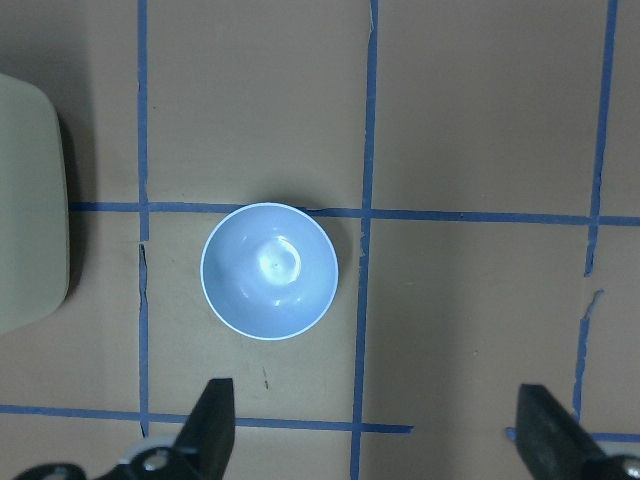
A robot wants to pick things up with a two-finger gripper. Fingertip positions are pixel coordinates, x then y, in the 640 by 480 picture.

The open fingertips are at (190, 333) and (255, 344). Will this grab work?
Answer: No

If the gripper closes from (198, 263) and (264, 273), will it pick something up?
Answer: Yes

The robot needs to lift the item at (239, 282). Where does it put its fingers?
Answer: [[192, 268], [270, 279]]

